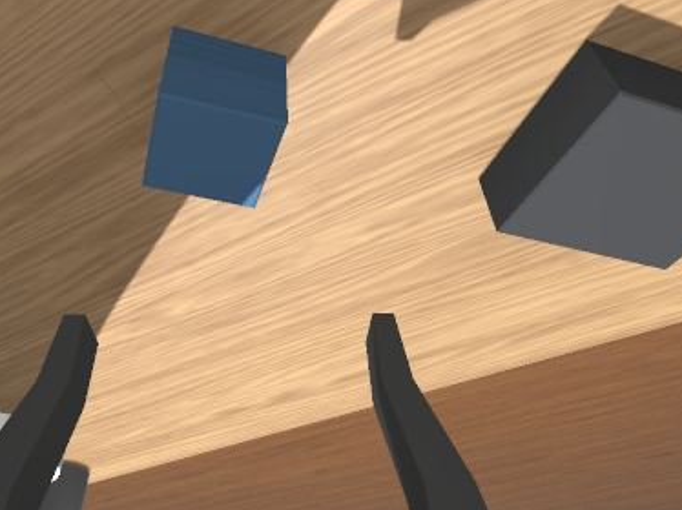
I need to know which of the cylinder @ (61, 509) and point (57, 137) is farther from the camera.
cylinder @ (61, 509)

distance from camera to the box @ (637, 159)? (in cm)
18.6

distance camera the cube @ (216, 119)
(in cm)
15.2

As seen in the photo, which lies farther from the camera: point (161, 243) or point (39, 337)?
point (39, 337)

